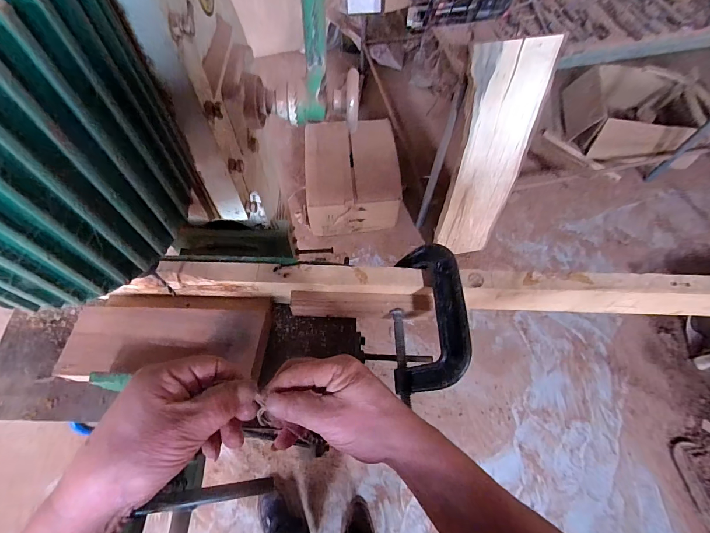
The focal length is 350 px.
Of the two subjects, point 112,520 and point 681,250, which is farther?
point 681,250

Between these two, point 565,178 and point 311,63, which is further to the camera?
point 565,178

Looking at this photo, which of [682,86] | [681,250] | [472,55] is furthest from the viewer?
[682,86]

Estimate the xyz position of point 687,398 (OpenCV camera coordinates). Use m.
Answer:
(1.148, 0.460, 1.280)

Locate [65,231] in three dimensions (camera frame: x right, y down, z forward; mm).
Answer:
(-175, -21, 205)

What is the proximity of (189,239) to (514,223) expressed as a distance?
1.441 m

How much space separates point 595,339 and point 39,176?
167.0 centimetres

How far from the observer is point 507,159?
123.8 centimetres

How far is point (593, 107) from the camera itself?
1.731 metres

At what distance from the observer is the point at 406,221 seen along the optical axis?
1614mm

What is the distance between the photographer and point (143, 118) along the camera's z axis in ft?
0.757

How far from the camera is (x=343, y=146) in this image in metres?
1.562

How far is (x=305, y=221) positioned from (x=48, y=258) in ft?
4.657

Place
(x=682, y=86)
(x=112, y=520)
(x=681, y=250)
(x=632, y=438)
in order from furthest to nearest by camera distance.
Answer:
(x=682, y=86), (x=681, y=250), (x=632, y=438), (x=112, y=520)

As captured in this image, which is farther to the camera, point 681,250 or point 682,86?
point 682,86

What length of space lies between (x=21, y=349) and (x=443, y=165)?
48.79 inches

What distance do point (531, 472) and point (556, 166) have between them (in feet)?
4.474

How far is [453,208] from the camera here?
4.466 feet

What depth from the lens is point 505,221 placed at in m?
1.663

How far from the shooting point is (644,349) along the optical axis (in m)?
1.368

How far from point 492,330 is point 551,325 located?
0.759ft

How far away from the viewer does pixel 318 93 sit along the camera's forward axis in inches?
15.86

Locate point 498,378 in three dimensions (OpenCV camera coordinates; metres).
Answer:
(0.525, 0.418, 1.327)
